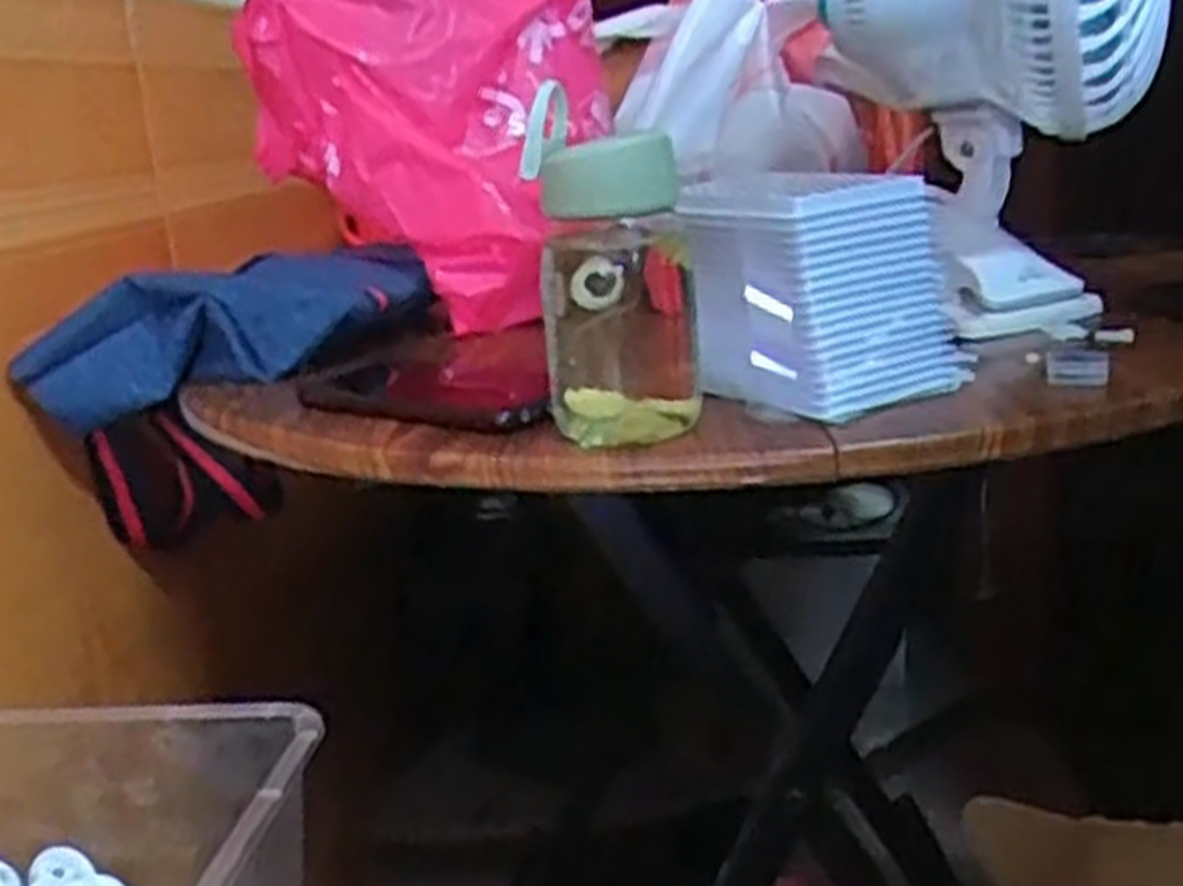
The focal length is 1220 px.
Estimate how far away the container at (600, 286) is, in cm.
58.5
